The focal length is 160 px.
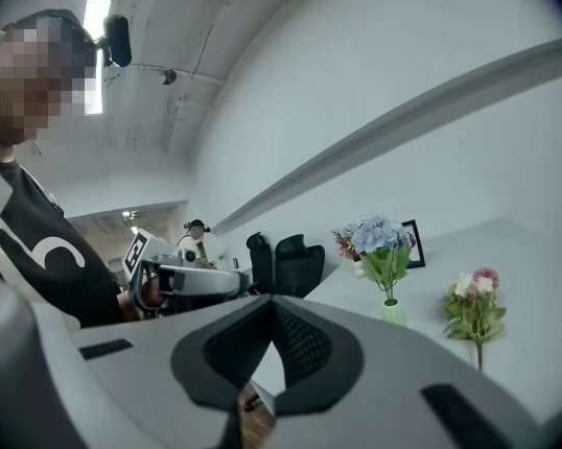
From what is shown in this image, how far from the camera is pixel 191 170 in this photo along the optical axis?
264.6cm

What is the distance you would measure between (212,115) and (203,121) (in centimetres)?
36.8

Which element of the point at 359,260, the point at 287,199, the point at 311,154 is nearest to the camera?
the point at 359,260

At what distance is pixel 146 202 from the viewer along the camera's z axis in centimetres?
201.1

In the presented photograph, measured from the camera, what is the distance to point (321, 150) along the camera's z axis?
93.8 centimetres

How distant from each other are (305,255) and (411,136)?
1.006 meters

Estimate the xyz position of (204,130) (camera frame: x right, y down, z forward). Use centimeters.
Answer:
(-115.9, -143.3, 202.2)

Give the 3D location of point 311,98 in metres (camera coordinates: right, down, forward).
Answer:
(0.213, -0.843, 0.880)

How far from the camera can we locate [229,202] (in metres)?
1.850

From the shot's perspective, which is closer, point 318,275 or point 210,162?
point 318,275

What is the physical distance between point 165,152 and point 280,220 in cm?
257.9

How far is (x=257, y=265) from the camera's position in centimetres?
173.1

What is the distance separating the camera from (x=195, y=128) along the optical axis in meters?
2.121

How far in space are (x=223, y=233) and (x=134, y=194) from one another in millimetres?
1573

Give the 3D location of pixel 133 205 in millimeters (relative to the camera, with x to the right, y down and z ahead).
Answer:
(-2243, -279, 1848)

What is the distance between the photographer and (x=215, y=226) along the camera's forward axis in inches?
90.02

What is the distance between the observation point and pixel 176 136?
6.810 ft

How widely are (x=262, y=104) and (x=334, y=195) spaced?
100.8 cm

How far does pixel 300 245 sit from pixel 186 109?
7.628 ft

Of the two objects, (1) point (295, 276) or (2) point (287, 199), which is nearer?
(1) point (295, 276)

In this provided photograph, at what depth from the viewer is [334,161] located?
104.7 centimetres

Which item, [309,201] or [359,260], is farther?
[309,201]

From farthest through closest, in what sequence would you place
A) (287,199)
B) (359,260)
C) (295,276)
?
(287,199) → (295,276) → (359,260)
